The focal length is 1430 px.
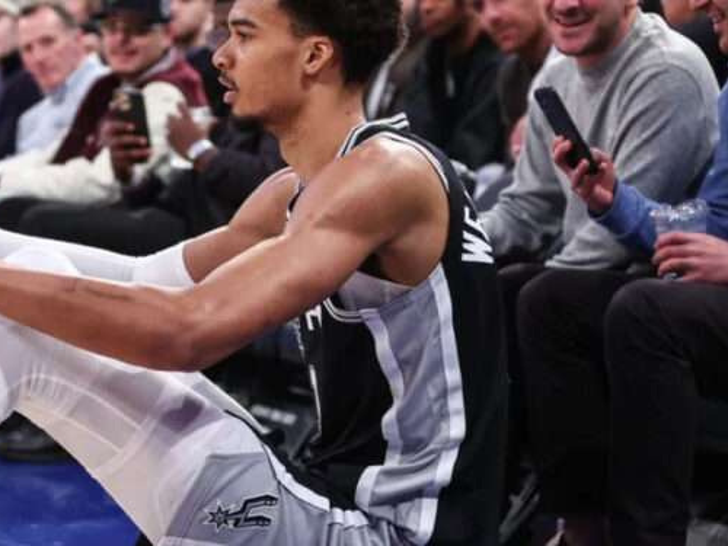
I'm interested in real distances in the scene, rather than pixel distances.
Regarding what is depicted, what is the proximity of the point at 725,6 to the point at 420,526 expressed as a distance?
1392mm

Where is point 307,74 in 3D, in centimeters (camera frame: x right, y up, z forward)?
(-9, 31, 222)

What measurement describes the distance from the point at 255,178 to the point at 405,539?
236 cm

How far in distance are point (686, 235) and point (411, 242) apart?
42.1 inches

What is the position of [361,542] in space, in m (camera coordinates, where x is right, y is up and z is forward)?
(0.00, -0.40, 2.13)

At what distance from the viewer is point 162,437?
2.12 meters

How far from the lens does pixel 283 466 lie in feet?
7.17

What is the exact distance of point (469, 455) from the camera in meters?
2.17

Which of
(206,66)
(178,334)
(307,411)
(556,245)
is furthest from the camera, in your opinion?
(206,66)

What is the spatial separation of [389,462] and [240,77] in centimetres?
64

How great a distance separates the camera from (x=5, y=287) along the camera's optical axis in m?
1.90

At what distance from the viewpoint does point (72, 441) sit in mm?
2170

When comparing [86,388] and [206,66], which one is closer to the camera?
[86,388]

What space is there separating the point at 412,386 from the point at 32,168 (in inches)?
130

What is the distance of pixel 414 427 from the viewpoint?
2156mm

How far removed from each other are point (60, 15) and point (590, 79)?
281 cm

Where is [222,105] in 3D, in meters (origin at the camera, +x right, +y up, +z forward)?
(-0.50, 0.59, 5.05)

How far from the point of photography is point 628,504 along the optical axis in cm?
279

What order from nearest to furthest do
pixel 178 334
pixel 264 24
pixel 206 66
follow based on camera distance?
pixel 178 334, pixel 264 24, pixel 206 66

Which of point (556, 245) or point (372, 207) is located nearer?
point (372, 207)

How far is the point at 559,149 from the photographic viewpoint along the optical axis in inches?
122

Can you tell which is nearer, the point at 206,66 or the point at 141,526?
the point at 141,526

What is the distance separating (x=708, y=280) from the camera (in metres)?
2.92
